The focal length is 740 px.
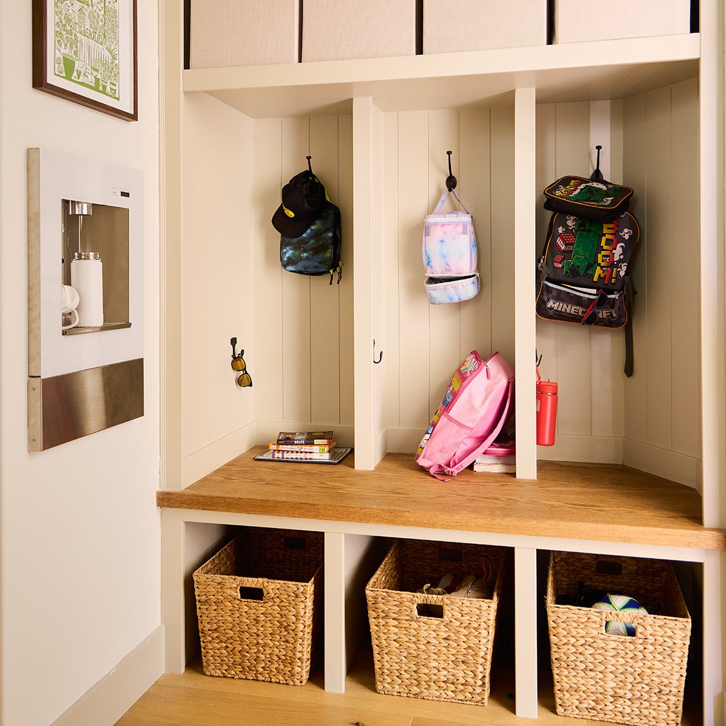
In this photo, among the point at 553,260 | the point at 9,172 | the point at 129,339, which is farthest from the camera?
the point at 553,260

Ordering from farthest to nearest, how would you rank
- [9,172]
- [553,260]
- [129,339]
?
[553,260] > [129,339] > [9,172]

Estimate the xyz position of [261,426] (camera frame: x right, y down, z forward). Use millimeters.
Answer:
(-425, 265, 3112)

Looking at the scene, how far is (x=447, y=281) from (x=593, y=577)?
1.18m

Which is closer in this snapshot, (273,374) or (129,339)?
(129,339)

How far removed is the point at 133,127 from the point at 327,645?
1.73 metres

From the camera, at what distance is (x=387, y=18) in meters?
2.33

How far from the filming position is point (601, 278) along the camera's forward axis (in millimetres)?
2609

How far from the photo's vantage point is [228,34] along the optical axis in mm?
2421

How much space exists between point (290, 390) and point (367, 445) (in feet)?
1.76

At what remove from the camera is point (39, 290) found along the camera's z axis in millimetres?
1798

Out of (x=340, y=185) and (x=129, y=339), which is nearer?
(x=129, y=339)

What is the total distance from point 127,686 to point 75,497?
0.67m

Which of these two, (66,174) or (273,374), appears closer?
(66,174)

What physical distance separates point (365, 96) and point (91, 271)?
1136 mm

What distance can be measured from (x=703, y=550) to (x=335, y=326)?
1.56 metres

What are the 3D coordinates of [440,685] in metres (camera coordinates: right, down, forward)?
(0.24, 1.00, 2.31)

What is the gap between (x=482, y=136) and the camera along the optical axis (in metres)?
2.81

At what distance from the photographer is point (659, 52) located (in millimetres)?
2124

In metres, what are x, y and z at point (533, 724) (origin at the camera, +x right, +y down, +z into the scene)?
(0.50, 1.07, 2.19)

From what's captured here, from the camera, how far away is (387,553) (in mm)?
2895

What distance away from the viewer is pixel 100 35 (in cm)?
204

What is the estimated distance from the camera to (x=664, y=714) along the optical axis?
215 centimetres
